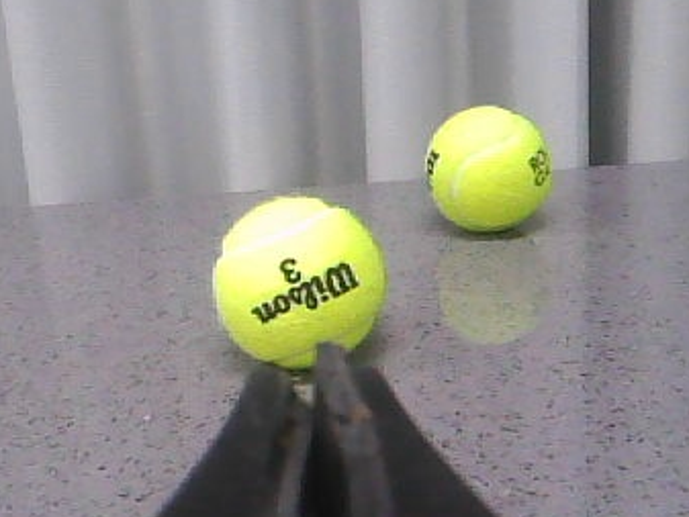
Input: What's the distance to the point at x=397, y=215 from the camera position? Answer in a sentence.
Output: The point at x=397, y=215 sits about 598 millimeters away.
Input: What's the distance to the point at x=209, y=358 from the camera position? Answer in a sentence.
Output: The point at x=209, y=358 sits about 421 millimeters away.
Input: What's the distance to the point at x=583, y=54 from the camera position? Answer in a sentence.
Output: The point at x=583, y=54 sits about 660 millimeters away.
Input: What's the distance to the point at x=84, y=417 from the camera position? Answer in a sentence.
Output: The point at x=84, y=417 sits about 377 millimeters away.
Input: What's the distance to the point at x=162, y=327 from the camera position? Answer in a sentence.
Output: The point at x=162, y=327 sits about 456 millimeters away.
